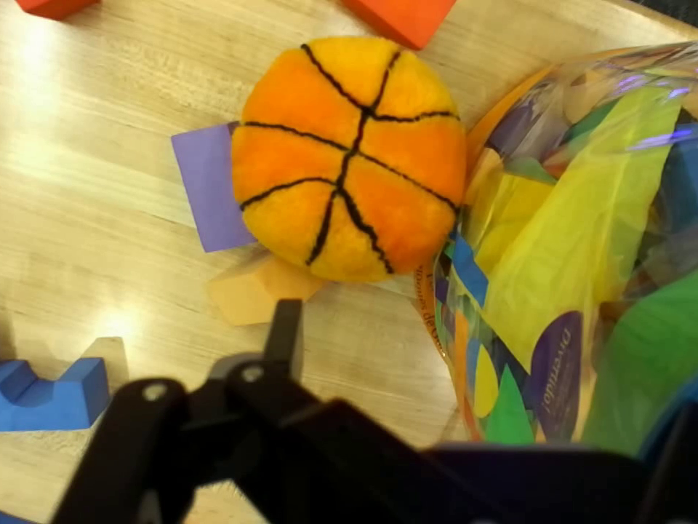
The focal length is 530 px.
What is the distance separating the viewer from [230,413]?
0.11m

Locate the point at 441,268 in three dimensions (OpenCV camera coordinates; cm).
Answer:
(5.3, 0.4, 30.4)

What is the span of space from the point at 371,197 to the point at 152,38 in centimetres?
19.4

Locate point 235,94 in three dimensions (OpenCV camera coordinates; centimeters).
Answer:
(-7.4, -11.0, 35.1)

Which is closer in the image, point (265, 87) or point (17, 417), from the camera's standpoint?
point (265, 87)

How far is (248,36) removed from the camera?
1.120 ft

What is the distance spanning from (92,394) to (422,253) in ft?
0.86

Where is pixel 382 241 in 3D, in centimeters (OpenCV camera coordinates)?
(1.7, -1.0, 27.1)

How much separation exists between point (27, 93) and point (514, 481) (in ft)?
1.26

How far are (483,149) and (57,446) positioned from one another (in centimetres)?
39.0

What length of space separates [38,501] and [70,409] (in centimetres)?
12.9

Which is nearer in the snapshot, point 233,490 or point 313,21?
point 313,21

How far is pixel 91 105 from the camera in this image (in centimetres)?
35.3

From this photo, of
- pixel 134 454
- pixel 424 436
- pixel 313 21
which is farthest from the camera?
pixel 424 436

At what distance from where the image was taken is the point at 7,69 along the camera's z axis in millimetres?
346

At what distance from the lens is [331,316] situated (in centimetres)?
39.3

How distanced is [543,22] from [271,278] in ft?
0.78

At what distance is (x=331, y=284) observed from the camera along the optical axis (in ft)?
1.27

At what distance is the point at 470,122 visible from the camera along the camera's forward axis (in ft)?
1.16

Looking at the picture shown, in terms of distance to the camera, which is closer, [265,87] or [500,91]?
[265,87]

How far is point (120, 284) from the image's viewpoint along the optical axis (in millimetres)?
388

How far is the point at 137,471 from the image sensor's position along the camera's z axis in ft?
0.28

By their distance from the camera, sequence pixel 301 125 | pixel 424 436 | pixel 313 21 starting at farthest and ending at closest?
pixel 424 436 → pixel 313 21 → pixel 301 125
